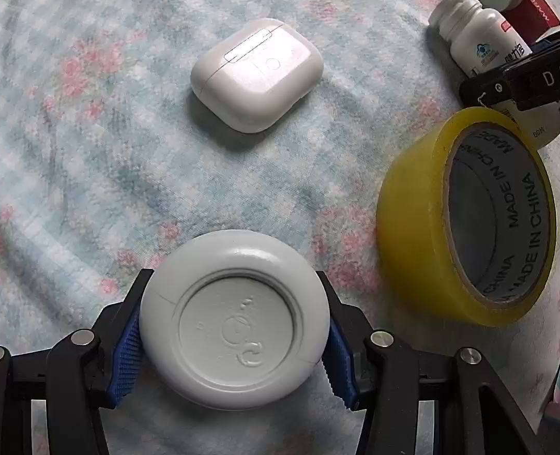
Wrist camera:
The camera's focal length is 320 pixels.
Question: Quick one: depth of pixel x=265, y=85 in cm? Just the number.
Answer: 11.8

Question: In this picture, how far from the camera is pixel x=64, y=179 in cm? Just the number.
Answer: 11.4

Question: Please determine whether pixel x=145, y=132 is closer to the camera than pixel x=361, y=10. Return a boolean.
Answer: True

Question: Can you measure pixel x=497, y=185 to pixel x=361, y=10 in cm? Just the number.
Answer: 12.7

